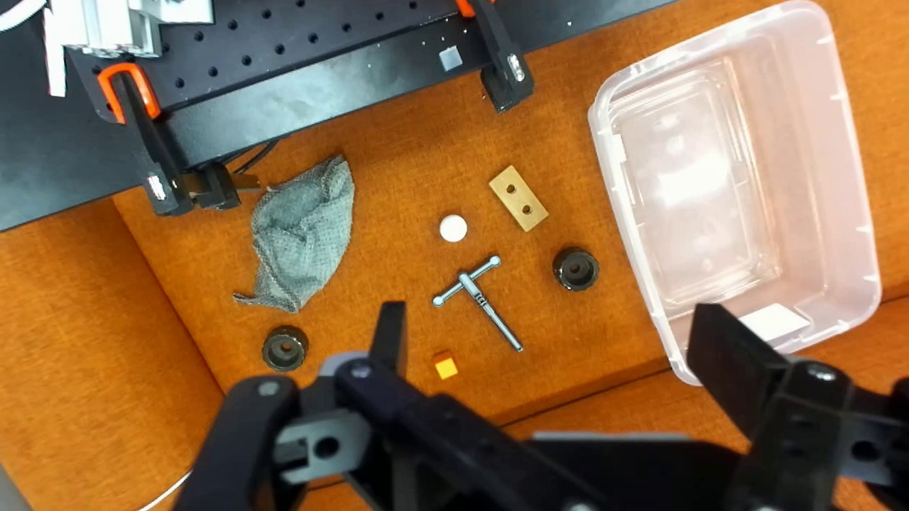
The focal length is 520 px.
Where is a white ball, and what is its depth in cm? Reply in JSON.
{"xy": [452, 228], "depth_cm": 68.1}
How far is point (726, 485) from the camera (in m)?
0.085
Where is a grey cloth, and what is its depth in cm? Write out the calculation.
Pixel: (304, 208)
Endpoints: (281, 309), (315, 166)
Apparent size = √((315 - 281)² + (309 - 166)²) = 147 px
Physical size ≈ 20.0 cm
Distance = focal length × physical size / apparent size = 520 × 20.0 / 147 = 70.7 cm
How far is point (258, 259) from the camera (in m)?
0.703
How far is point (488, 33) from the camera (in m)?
0.355
